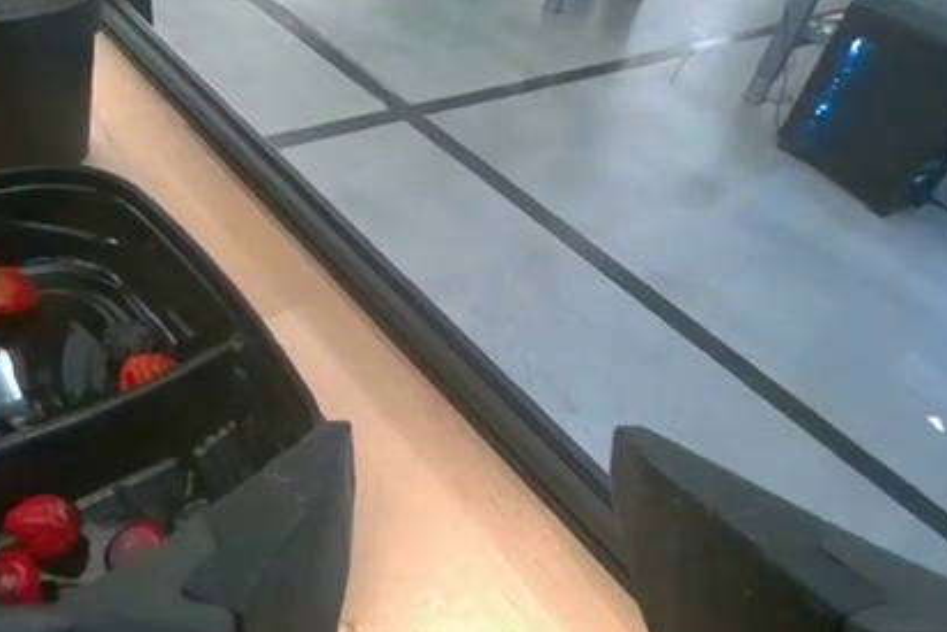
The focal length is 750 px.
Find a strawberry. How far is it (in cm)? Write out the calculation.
Position in the image: (44, 518)
Opposite edges: (20, 502), (72, 547)
Apparent size = √((72 − 20)² + (547 − 502)²) = 69 px
Physical size ≈ 2.4 cm
Distance = focal length × physical size / apparent size = 750 × 2.4 / 69 = 26.1 cm
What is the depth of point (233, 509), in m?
0.07
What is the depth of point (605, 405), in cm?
159.1
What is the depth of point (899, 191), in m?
2.31
